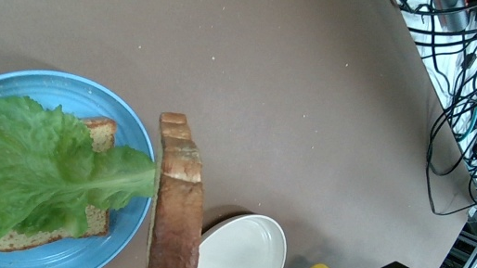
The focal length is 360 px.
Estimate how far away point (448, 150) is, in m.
0.850
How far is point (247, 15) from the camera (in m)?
0.381
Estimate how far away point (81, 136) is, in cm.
29.0
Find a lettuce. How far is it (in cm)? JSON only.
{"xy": [25, 169], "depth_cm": 25.9}
